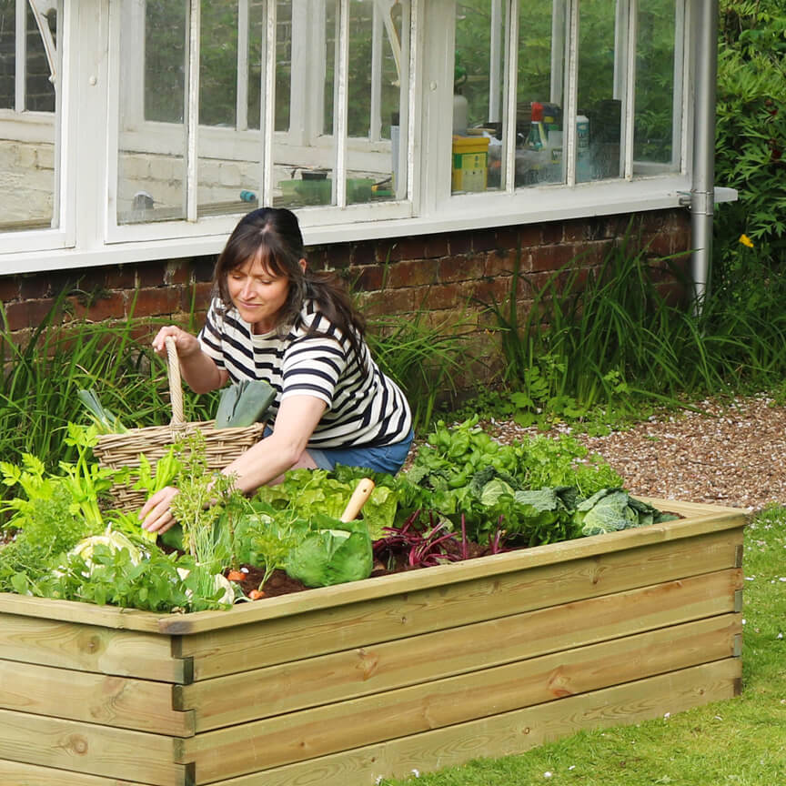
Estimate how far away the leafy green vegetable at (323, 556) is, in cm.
707.5
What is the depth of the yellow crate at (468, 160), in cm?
1486.2
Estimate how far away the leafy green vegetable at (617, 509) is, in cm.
812.4
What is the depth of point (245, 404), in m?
7.830
